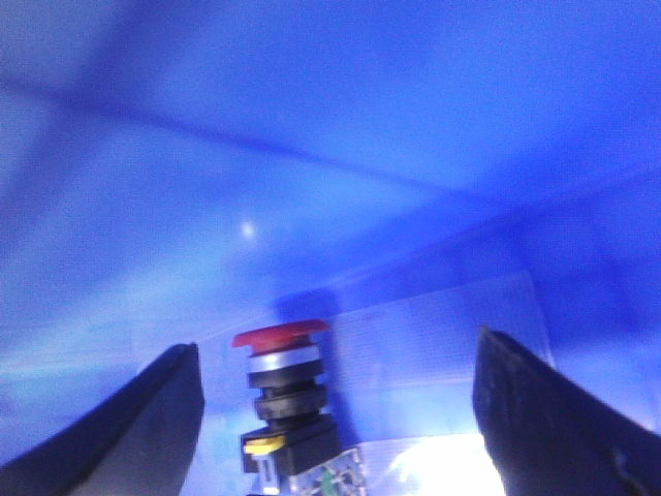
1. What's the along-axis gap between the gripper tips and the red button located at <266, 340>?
roughly 6.6 centimetres
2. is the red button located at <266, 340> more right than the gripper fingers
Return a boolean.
false
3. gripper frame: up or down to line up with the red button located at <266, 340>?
down
